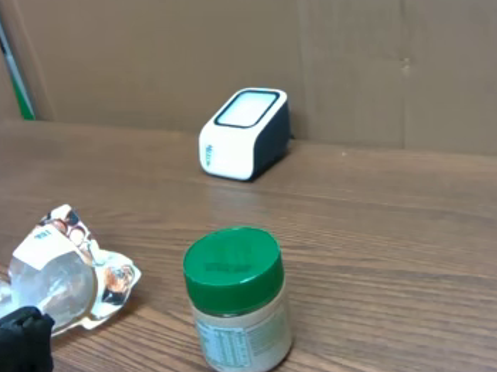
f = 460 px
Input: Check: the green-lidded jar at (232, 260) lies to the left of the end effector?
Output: Yes.
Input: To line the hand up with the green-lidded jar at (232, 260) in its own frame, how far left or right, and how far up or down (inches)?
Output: It's 1.6 in to the left and 4.5 in down in the gripper's frame.
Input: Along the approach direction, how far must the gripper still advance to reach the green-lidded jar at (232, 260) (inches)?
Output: The green-lidded jar at (232, 260): 7.0 in.
